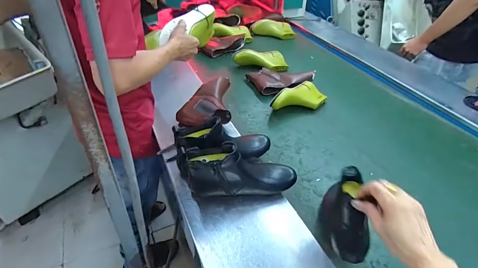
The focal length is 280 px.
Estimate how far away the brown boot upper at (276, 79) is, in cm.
110.2
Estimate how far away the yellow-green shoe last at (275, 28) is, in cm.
151.3
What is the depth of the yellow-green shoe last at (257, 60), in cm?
121.0
